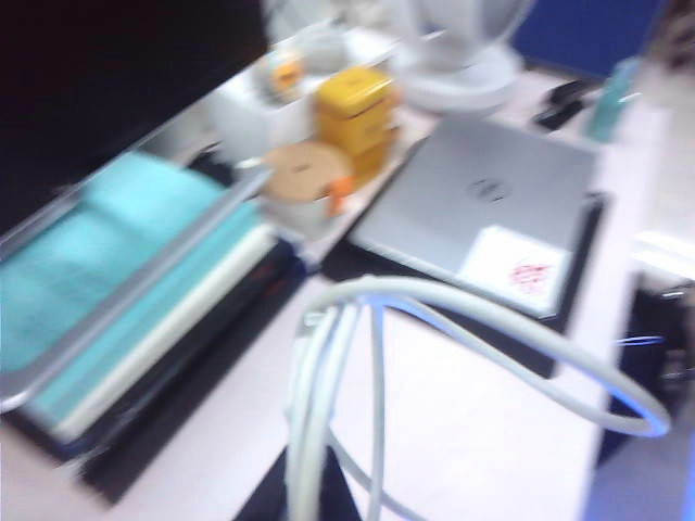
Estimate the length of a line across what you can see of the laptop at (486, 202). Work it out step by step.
Real span ≈ 23.1 cm
Edge pixels: (403, 170), (579, 239)
Span in pixels = sqrt((579 - 403)^2 + (239 - 170)^2) = 189 px
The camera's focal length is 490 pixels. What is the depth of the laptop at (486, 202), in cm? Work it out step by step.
Distance from the camera = focal length * real span / span in pixels = 490 * 23.1 / 189 = 59.9 cm
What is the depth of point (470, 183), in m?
0.64
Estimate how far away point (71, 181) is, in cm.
36.9
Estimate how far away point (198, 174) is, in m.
0.66
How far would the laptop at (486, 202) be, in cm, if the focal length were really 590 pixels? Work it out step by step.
Distance from the camera = focal length * real span / span in pixels = 590 * 23.1 / 189 = 72.1 cm
